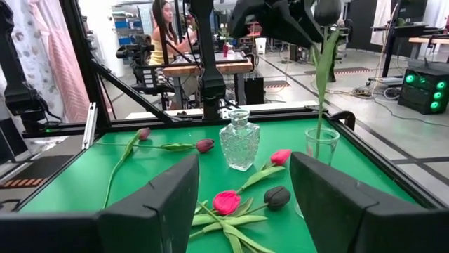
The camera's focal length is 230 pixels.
Q: The pink-red tulip at column 226, row 199 vs. the slim vase at column 321, row 145 — which is nearer the gripper?
(a) the pink-red tulip
(b) the slim vase
A: b
Q: How much lateral travel brings the tool tip in line with the near-black artificial tulip at column 276, row 197?
(a) 77 mm to the left
(b) 77 mm to the right
A: b
Q: Need depth of the near-black artificial tulip at column 276, row 197 from the camera.
(a) 177 mm
(b) 84 mm
(c) 791 mm
(d) 375 mm
A: d
Q: Give the up/down error between the gripper's forward axis and the near-black artificial tulip at column 276, row 197, measured in the wrist camera view.
(a) 188 mm up
(b) 188 mm down
A: b
